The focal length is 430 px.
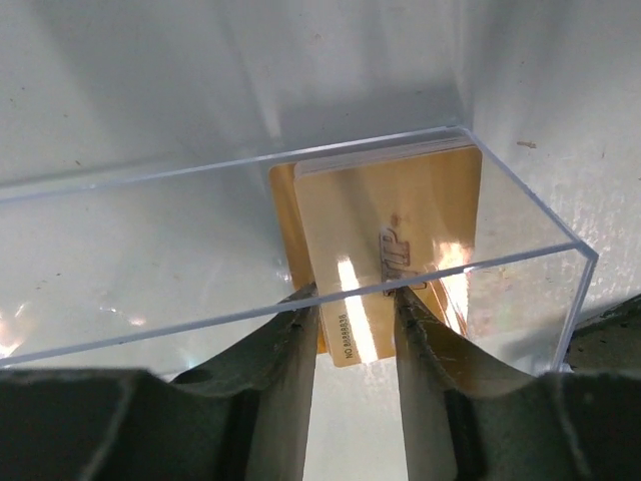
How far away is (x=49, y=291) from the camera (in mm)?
148

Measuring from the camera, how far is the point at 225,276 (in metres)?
0.152

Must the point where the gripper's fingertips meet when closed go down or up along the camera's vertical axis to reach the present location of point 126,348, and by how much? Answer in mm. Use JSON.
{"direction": "down", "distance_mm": 22}

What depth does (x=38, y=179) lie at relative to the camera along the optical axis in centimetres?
12.5

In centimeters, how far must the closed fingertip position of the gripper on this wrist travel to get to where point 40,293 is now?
10.4

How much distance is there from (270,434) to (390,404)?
0.165 metres

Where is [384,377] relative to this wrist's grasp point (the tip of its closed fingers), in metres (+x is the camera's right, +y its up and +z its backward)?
(0.017, -0.045, -0.052)

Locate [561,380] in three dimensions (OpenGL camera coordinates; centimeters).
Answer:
(1.9, -1.1, -3.2)

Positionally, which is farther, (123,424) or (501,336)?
(501,336)

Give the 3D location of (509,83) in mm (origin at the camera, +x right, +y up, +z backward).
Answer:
(55, 46, -121)

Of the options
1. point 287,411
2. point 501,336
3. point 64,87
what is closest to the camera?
point 287,411

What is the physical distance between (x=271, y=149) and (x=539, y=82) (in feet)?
0.266

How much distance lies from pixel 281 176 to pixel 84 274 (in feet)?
0.243

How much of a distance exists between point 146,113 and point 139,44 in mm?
17

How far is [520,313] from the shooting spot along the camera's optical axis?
18.3 centimetres

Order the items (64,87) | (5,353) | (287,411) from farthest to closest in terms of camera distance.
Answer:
(5,353), (64,87), (287,411)

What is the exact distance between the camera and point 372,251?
13.6 centimetres

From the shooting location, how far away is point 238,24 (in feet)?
0.348

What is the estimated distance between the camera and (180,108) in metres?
0.117

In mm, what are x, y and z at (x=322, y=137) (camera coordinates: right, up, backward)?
(1, 30, -126)

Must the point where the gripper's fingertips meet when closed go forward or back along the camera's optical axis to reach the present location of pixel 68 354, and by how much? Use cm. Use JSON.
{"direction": "forward", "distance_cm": 2.0}

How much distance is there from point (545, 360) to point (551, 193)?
97 millimetres

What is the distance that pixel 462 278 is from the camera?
0.146 m

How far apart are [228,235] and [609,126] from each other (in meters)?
0.130

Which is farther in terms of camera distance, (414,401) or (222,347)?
(222,347)

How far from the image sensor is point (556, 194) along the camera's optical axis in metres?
0.146
